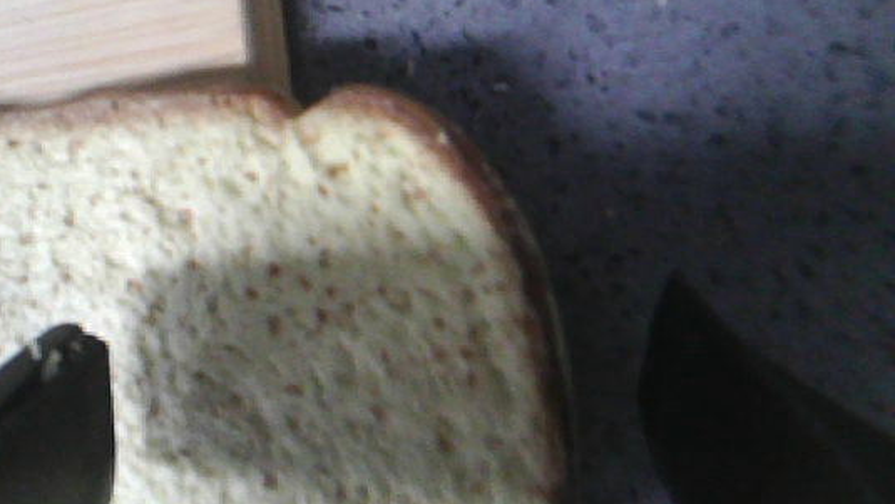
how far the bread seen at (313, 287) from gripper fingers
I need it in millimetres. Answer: The fingertips are 21 mm from the bread seen at (313, 287).
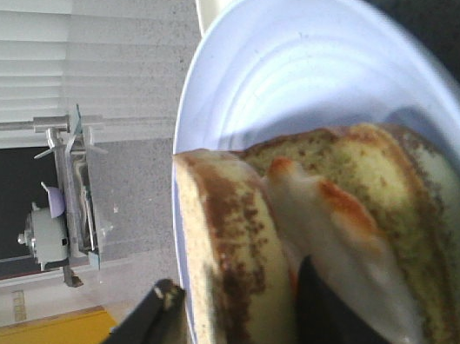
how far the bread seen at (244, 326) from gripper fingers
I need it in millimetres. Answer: The fingertips are 15 mm from the bread seen at (244, 326).
